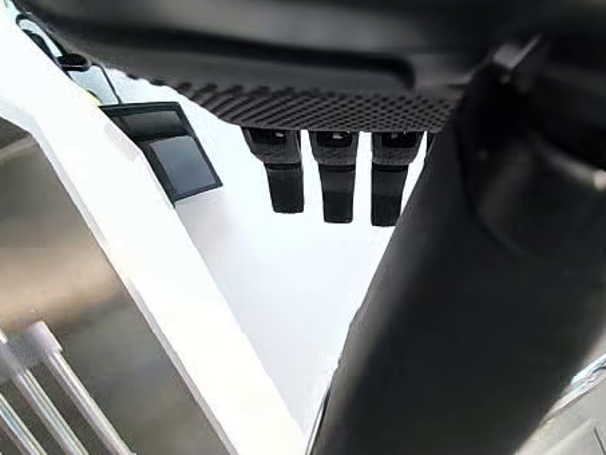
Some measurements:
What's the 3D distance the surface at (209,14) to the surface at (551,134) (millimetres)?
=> 42
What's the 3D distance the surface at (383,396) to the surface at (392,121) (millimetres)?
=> 53
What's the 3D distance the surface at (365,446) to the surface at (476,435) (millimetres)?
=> 19
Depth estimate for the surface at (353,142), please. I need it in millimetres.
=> 135
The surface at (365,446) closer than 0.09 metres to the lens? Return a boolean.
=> true
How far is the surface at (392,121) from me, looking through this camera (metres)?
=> 0.08
